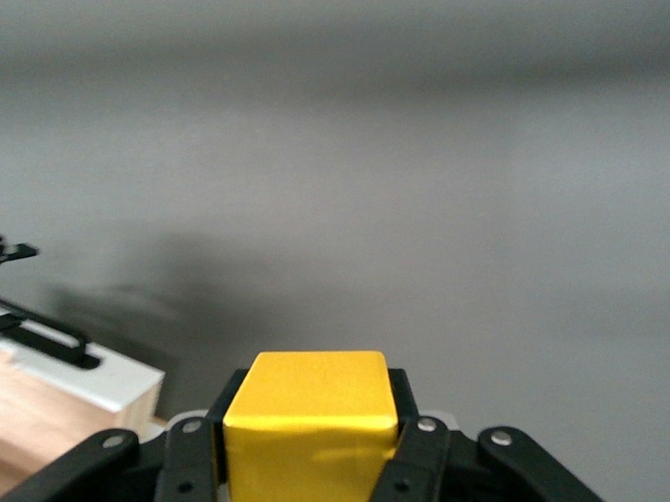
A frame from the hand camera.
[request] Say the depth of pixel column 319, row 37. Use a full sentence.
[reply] In this image, the depth of pixel column 319, row 37 is roughly 48.0 centimetres.
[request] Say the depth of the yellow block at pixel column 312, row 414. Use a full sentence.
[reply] In this image, the depth of the yellow block at pixel column 312, row 414 is roughly 11.0 centimetres.
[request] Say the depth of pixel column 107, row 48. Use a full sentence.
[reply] In this image, the depth of pixel column 107, row 48 is roughly 52.7 centimetres.
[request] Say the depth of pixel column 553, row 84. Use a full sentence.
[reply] In this image, the depth of pixel column 553, row 84 is roughly 44.7 centimetres.
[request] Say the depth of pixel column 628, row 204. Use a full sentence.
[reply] In this image, the depth of pixel column 628, row 204 is roughly 45.9 centimetres.
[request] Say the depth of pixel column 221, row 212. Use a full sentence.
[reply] In this image, the depth of pixel column 221, row 212 is roughly 54.6 centimetres.
